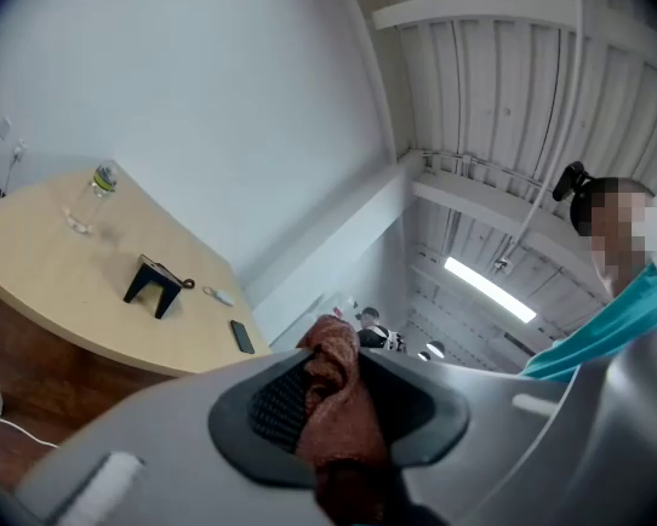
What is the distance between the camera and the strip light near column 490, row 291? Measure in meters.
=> The strip light near column 490, row 291 sits 1.57 m from the camera.
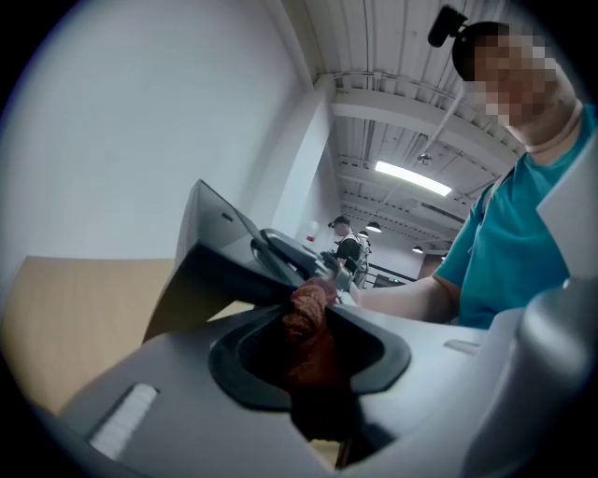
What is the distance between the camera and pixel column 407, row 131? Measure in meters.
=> Pixel column 407, row 131 sits 1.34 m from the camera.
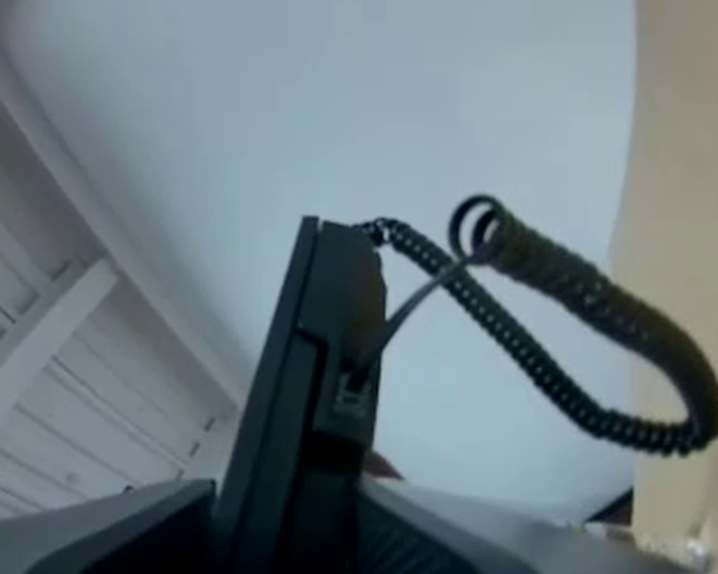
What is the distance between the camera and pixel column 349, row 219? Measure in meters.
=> Pixel column 349, row 219 sits 0.98 m from the camera.
